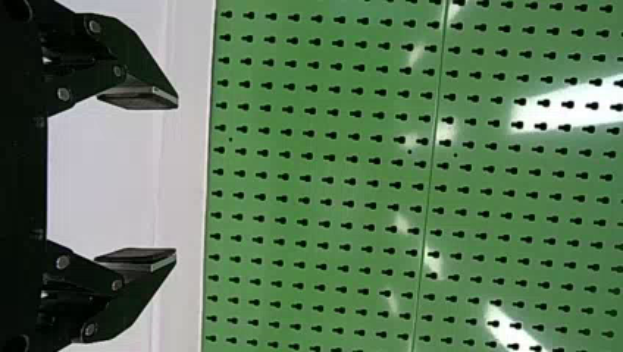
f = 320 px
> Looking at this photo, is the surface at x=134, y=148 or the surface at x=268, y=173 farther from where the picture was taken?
surface at x=268, y=173
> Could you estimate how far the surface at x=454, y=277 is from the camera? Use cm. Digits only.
71.1
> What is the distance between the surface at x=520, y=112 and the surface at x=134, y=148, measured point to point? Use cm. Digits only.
74.7
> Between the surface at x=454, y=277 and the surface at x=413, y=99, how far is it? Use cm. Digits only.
41.1
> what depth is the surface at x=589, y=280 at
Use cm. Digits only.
69.0
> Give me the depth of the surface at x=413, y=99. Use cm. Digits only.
68.5
